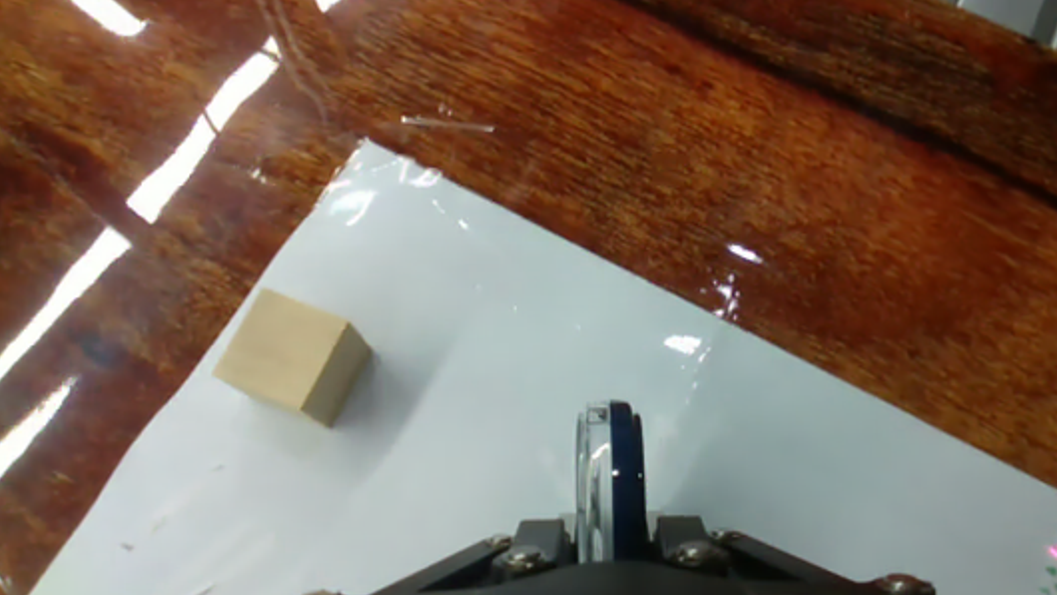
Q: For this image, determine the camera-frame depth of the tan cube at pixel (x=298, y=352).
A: I'd say 10.7 inches.
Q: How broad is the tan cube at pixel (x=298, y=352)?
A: My estimate is 1.5 inches.
